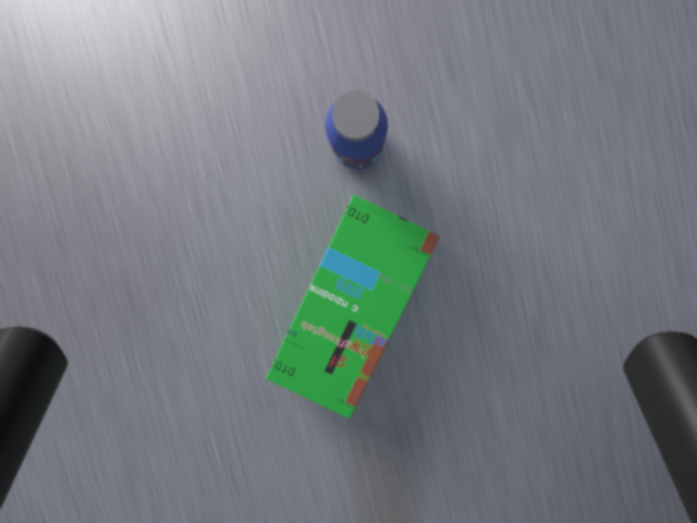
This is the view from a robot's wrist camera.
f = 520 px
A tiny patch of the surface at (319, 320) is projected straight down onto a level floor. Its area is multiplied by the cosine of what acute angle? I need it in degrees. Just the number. 0
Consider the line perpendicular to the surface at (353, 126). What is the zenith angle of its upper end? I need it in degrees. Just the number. 0
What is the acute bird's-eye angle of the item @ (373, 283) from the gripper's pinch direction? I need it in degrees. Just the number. 65
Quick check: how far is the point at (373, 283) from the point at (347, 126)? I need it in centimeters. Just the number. 13.4
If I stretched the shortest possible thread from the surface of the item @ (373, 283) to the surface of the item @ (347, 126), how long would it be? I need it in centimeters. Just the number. 2.5
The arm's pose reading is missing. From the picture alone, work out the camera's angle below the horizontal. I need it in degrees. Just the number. 85
